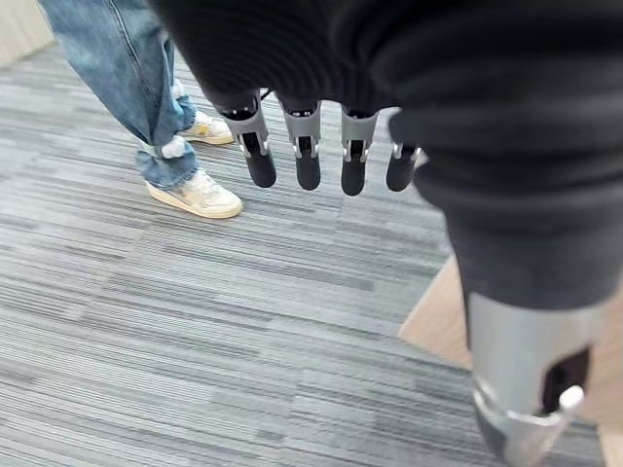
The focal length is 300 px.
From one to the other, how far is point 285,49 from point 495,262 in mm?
68

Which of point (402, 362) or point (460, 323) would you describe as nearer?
point (460, 323)

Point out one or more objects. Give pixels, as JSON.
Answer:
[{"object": "grey striped carpet floor", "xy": [195, 322]}]

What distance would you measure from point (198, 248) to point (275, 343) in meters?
0.289

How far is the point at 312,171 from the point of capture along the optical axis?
18.6cm

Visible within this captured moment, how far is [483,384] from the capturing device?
8.1cm

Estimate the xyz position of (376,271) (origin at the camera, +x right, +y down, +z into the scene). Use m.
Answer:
(0.124, 0.045, 0.659)

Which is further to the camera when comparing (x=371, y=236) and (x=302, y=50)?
(x=371, y=236)

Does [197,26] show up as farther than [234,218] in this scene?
No

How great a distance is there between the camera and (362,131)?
147mm

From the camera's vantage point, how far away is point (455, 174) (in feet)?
0.202

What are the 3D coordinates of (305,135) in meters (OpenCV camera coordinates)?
(-0.007, -0.060, 0.159)

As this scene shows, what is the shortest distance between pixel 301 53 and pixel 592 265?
0.077 meters

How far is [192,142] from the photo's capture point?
911mm

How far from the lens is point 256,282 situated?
626 millimetres

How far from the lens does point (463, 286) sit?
7.6 centimetres

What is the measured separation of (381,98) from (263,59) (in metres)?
0.033

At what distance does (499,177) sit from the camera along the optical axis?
0.055 m
